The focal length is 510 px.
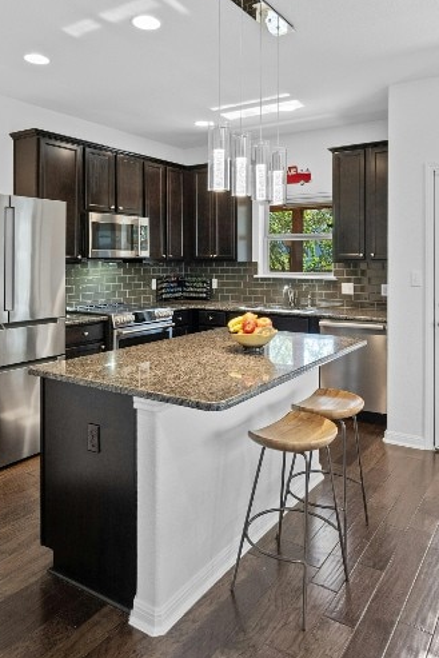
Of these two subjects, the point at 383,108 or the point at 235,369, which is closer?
the point at 235,369

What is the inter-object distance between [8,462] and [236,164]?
2.63 metres

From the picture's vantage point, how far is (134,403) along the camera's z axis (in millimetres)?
2085

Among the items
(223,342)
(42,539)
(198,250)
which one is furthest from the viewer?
(198,250)

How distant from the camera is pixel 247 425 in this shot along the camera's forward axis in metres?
2.69

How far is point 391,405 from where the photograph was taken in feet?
13.8

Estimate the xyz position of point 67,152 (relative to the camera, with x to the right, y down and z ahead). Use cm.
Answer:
(-137, -159, 449)

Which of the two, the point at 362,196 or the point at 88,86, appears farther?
the point at 362,196

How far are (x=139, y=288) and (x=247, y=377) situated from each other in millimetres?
3804

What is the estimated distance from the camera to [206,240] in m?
5.92

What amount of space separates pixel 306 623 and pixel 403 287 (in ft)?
8.53

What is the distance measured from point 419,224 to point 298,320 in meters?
1.53

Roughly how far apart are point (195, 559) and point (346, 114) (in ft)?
13.3

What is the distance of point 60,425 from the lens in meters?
2.40

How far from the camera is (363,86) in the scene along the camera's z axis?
3879 millimetres

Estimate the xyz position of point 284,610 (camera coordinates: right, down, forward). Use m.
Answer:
(0.27, 1.12, 2.25)

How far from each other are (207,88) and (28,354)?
97.8 inches

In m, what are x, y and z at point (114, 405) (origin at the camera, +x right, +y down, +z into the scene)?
(-0.43, 0.30, 2.18)

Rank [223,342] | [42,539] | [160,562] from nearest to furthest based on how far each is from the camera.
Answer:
[160,562]
[42,539]
[223,342]

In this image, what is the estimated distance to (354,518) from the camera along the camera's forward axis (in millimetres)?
2992

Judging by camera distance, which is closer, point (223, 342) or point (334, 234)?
point (223, 342)

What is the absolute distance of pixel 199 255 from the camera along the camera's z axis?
19.7 ft

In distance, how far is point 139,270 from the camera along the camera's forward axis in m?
5.83
